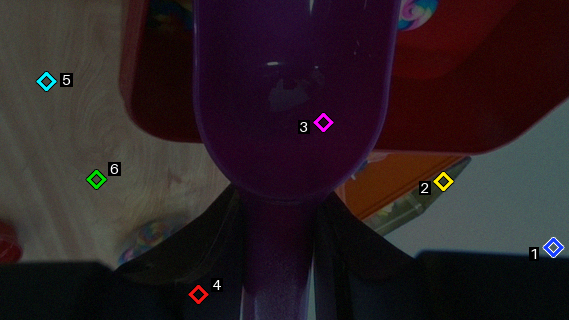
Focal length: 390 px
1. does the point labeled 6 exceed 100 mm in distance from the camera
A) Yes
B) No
A
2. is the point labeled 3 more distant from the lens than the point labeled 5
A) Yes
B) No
B
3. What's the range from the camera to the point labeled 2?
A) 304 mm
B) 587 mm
B
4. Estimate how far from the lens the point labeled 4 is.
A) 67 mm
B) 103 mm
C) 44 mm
A
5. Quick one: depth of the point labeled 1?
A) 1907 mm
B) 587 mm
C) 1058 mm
B
